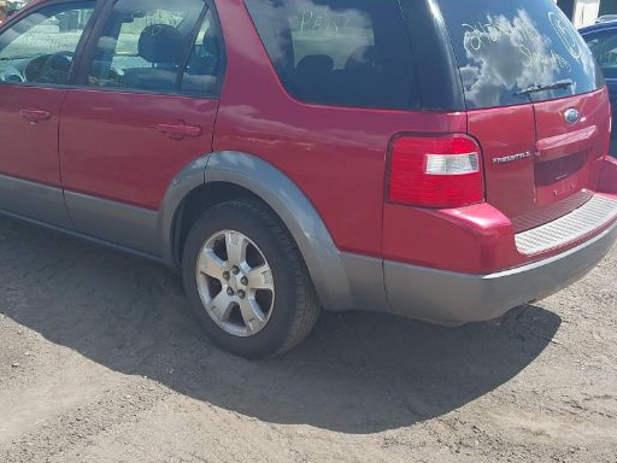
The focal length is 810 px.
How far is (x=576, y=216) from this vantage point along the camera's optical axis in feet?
13.2

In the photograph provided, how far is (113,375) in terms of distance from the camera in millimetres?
3842

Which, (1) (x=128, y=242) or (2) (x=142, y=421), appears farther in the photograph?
(1) (x=128, y=242)

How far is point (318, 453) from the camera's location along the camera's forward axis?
3.30 meters

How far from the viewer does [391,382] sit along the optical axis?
154 inches

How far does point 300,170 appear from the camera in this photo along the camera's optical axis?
3591 mm

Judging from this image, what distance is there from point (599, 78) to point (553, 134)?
925 millimetres

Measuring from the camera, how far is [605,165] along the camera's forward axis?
14.8ft

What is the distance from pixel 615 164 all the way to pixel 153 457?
297 cm

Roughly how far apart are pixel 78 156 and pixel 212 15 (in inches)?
46.3

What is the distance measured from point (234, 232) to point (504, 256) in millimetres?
1247

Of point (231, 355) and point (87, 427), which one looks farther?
point (231, 355)

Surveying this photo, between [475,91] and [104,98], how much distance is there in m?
2.06

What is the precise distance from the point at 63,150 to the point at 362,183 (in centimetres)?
203

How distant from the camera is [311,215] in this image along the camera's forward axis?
358 cm

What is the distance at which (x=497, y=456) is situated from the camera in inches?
132

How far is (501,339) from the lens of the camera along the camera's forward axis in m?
4.42

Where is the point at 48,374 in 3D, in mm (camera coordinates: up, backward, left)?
(-675, -3814, 1229)

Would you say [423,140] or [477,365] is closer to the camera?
[423,140]

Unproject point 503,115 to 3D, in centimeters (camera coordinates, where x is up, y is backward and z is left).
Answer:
(49, -346, -82)

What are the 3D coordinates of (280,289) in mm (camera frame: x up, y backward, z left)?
(-266, -3735, 132)
